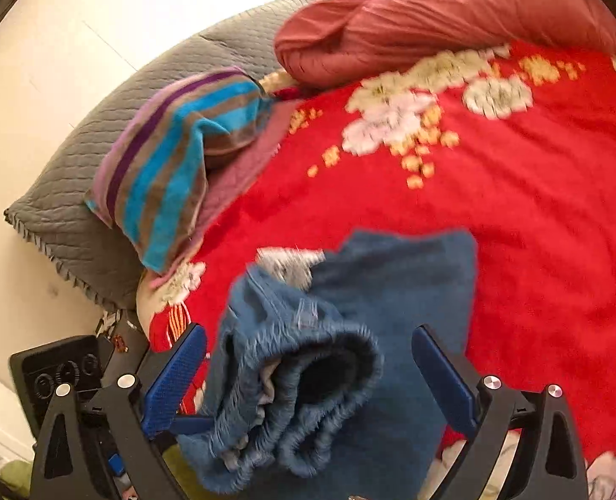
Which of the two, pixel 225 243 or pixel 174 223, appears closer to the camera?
pixel 225 243

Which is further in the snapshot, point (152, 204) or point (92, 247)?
point (92, 247)

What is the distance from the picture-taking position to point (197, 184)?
52.7 centimetres

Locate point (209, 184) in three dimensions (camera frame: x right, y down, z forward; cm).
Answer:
(-24.4, -16.5, 60.1)

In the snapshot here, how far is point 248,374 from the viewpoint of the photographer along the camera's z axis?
0.09 m

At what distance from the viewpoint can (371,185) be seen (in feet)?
0.88

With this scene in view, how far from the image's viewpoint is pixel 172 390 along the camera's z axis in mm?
74

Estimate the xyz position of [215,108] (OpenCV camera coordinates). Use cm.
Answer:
(-22.9, -35.3, 54.9)

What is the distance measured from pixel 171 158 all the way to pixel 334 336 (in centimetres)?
58.1

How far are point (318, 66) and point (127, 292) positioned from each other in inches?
35.27

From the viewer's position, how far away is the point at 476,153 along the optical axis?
201 mm

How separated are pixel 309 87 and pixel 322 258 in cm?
70.6

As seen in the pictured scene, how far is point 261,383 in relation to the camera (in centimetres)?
9.6

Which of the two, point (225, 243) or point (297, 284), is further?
point (225, 243)

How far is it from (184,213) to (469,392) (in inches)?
22.82

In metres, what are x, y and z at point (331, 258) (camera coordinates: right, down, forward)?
(0.018, 0.006, 0.192)

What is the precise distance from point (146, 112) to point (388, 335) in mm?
743

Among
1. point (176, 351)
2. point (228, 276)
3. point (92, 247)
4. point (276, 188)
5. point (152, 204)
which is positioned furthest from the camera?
point (92, 247)

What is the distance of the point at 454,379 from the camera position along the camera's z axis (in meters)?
0.07

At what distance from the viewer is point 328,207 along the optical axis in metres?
0.29

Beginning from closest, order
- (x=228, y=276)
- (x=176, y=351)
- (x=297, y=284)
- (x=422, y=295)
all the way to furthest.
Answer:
(x=176, y=351)
(x=422, y=295)
(x=297, y=284)
(x=228, y=276)

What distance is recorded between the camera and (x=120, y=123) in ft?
2.13

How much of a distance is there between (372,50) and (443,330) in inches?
25.20
